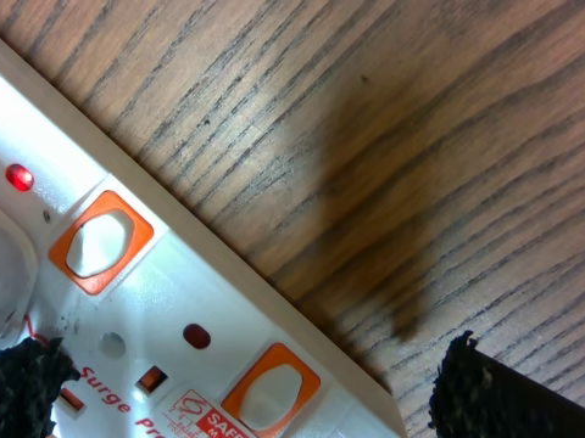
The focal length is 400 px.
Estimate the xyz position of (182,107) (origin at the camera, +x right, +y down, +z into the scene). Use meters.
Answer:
(-0.029, -0.029, 0.101)

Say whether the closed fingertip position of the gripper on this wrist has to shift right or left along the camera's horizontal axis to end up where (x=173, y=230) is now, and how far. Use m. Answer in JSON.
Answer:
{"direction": "left", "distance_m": 0.018}

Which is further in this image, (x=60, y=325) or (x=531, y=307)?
(x=531, y=307)

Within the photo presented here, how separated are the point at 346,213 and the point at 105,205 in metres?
0.060

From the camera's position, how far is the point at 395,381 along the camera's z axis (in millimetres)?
118

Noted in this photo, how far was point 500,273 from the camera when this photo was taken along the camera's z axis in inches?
4.28

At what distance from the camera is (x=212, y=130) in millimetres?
102

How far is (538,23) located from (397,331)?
0.082 meters

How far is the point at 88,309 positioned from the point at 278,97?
0.069 m

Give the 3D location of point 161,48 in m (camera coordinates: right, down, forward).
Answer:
(-0.034, -0.044, 0.098)

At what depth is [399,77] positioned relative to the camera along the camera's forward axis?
98mm

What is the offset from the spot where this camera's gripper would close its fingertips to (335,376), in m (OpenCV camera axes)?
(0.020, 0.004, 0.003)

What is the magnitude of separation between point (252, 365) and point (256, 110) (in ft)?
0.207

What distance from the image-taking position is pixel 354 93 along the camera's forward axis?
0.099 m

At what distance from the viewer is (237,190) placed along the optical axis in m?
0.106

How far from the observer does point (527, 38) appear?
3.73 inches

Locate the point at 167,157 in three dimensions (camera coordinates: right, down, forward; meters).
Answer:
(-0.034, -0.017, 0.104)

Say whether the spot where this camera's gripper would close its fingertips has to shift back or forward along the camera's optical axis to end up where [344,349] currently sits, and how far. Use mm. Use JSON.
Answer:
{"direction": "forward", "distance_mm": 21}

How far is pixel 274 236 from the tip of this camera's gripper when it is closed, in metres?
0.033

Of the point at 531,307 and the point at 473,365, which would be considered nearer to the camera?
the point at 473,365

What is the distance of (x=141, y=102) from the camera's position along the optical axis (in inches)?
3.98

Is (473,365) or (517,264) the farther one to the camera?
(517,264)

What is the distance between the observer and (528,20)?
0.094 m

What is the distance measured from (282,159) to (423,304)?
5.5 cm
